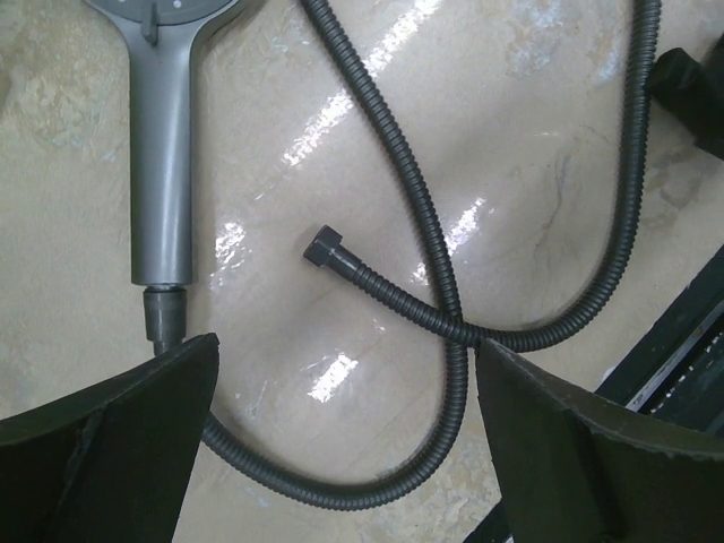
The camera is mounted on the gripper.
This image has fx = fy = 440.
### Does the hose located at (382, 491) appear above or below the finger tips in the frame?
The hose located at (382, 491) appears below the finger tips in the frame.

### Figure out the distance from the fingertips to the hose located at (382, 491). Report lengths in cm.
Close to 17.2 centimeters.

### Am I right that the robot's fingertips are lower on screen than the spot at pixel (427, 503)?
No.

